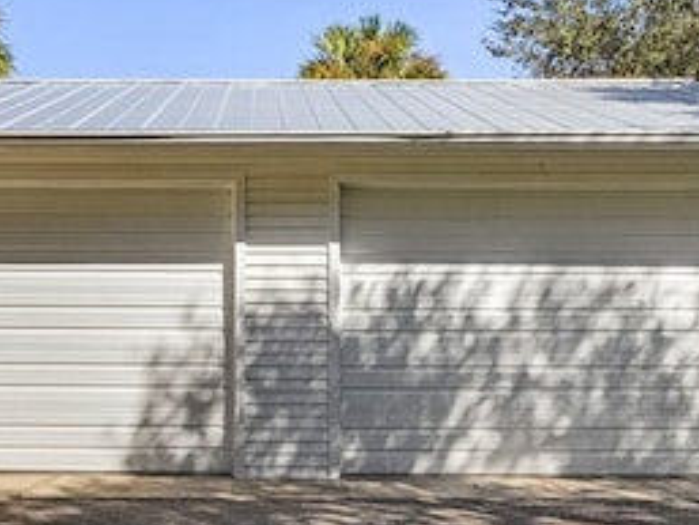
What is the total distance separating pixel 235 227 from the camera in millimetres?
7061

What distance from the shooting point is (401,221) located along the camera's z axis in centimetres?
738

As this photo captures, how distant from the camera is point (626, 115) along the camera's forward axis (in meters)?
8.03

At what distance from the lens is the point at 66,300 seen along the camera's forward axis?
7.05 meters

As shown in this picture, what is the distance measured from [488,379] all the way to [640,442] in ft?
4.56

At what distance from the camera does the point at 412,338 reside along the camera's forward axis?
23.9ft

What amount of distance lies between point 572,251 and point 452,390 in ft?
5.13

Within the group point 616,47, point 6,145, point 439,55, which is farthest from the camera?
point 439,55

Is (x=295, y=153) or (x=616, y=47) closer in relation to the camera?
(x=295, y=153)

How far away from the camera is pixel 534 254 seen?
749 cm

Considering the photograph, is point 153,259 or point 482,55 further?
point 482,55

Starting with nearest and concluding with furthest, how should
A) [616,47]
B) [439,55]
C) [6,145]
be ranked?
[6,145] < [616,47] < [439,55]

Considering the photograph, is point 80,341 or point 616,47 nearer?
point 80,341

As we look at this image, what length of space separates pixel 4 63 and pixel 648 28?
476 inches

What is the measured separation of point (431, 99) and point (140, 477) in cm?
494

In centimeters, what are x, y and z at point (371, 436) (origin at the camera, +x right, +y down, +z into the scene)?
(17, 148, 713)

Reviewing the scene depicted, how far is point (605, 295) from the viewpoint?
753 cm

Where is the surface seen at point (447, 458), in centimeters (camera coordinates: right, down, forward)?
(81, 167, 721)

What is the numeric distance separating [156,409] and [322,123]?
2.80 m

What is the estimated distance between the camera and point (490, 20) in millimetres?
16223

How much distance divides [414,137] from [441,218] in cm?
96

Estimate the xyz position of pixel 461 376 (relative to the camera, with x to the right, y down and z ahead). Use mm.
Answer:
(921, 984, 7298)

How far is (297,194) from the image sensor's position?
7.16 m
